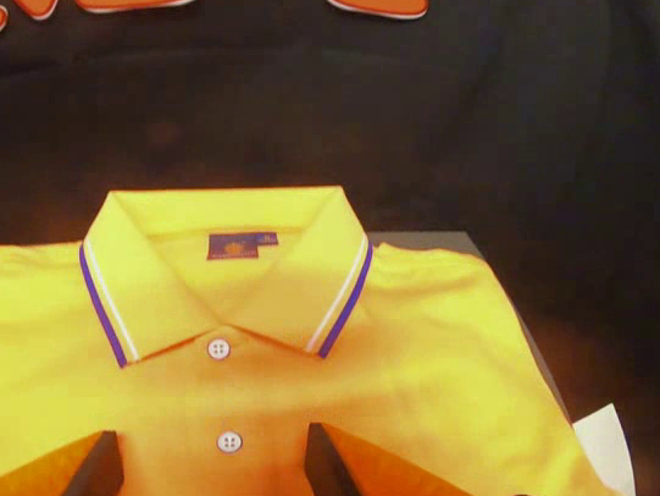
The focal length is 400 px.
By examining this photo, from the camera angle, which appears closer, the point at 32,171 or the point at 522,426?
the point at 522,426

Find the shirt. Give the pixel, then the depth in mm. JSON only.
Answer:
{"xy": [218, 404], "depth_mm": 154}

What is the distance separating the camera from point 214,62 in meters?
0.48

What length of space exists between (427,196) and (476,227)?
0.605 feet

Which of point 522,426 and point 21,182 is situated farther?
point 21,182

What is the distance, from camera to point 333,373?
0.584 ft

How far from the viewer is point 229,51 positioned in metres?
0.48

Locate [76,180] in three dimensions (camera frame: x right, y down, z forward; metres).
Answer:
(-0.376, -0.131, 0.515)

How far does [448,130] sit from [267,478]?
69.3cm

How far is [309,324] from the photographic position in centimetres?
19.1

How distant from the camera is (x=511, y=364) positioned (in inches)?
8.09

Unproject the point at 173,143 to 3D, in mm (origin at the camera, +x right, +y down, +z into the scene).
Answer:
(-218, -181, 537)

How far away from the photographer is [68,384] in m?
0.15

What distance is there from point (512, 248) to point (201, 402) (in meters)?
0.97

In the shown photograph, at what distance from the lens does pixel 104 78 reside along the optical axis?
433 millimetres

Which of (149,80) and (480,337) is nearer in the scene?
(480,337)

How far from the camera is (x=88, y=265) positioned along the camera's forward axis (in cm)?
20.4

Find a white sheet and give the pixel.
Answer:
(609, 452)

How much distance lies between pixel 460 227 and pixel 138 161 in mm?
660
